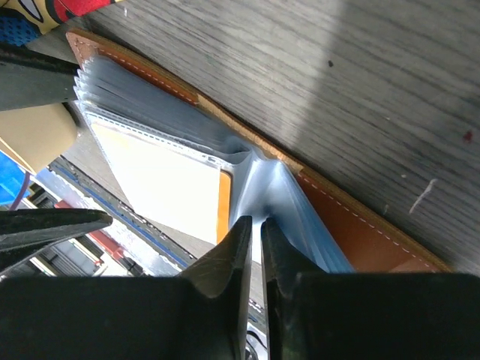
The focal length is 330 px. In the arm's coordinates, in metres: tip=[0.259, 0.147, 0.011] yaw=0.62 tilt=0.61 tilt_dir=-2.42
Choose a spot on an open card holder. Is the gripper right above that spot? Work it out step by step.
Open card holder: at (367, 236)
Spot straight below the gripper: (262, 213)
Offset right in the picture ≈ 0.046 m
Offset up in the picture ≈ 0.035 m (measured parallel to the ground, though from here the point appears below the landing spot)
Picture right, in the arm's axes = (cos(yaw), sin(yaw)) = (cos(0.62), sin(0.62)) = (0.814, 0.581)
Picture up, in the arm's axes = (-sin(yaw), cos(yaw)) = (-0.581, 0.814)
Move = offset right × picture right + offset up × picture up = 0.046 × (0.814, 0.581) + 0.035 × (-0.581, 0.814) = (0.017, 0.055) m
Goal = tip + move = (0.259, 0.147) + (0.017, 0.055) = (0.276, 0.202) m
Length of the move = √(0.017² + 0.055²) = 0.058 m
Lined up (within 0.02 m)? 0.058 ≥ 0.02, so no
